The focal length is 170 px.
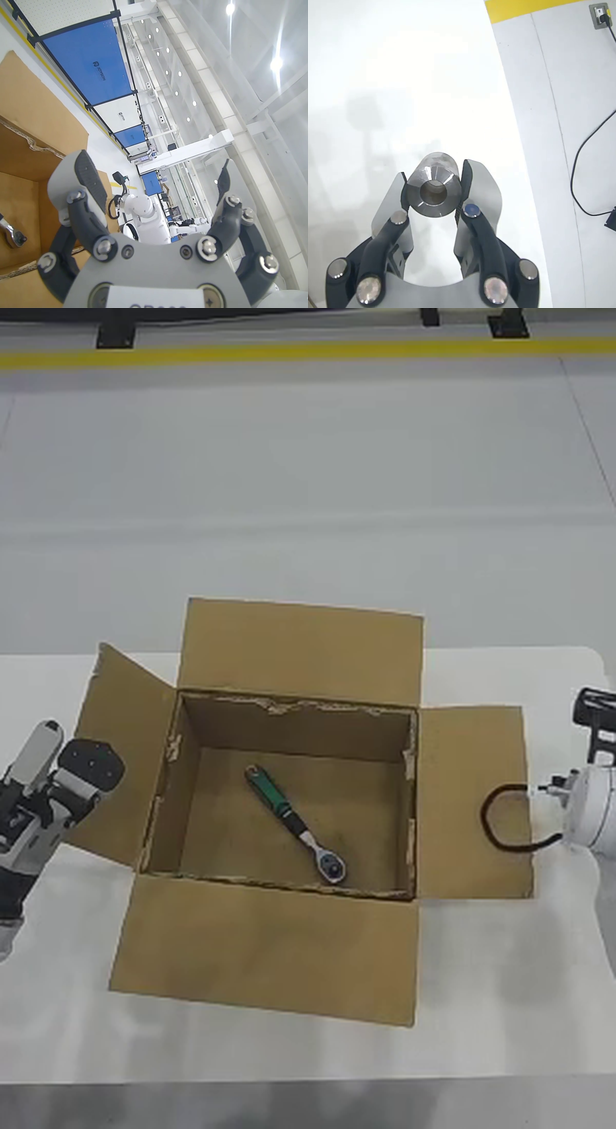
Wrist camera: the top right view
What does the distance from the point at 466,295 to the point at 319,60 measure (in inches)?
9.39

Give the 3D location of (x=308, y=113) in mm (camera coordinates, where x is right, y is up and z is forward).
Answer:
(-169, 45, 167)

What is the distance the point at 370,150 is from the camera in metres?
0.188

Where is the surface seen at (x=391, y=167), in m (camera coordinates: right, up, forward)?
(-0.085, -0.018, 0.196)

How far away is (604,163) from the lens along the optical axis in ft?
3.108

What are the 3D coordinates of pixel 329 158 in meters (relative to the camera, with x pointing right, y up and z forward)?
(-0.154, -0.007, 0.178)

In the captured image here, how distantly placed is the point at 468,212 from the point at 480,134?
14.1 centimetres

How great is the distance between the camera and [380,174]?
19.4 cm

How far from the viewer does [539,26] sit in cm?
82.7

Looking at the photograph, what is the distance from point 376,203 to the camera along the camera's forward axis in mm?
197

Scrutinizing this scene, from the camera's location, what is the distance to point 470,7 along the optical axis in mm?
190

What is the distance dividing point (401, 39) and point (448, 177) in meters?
0.168

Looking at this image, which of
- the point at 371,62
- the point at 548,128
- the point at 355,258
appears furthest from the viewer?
the point at 548,128

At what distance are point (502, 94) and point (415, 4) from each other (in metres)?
0.135

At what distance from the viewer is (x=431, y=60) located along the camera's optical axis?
18.9 cm

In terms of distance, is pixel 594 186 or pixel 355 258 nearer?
pixel 355 258

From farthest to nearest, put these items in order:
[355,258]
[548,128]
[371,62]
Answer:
1. [548,128]
2. [371,62]
3. [355,258]

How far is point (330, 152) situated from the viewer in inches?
6.98

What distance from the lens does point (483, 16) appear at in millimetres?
194

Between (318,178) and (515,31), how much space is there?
939 mm

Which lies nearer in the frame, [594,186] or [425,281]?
[425,281]

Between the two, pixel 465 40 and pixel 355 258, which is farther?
pixel 465 40

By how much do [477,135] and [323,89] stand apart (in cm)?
18.0
